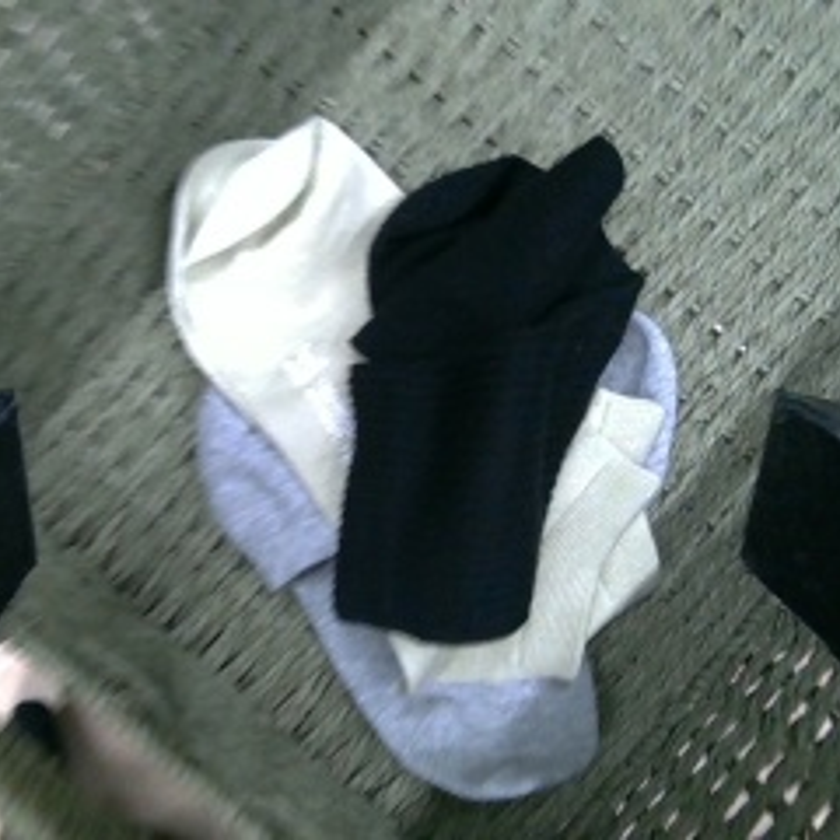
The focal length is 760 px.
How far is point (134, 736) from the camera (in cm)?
16.9
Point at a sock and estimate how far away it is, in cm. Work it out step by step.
Location: (502, 285)
Edge pixels: (364, 362), (585, 403)
Apparent size = √((585 − 364)² + (403 − 362)²) = 225 px
True size ≈ 6.0 cm
Distance = focal length × true size ÷ apparent size = 760 × 6.0 ÷ 225 = 20.3 cm
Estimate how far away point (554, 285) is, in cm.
19.4
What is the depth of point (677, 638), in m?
0.237
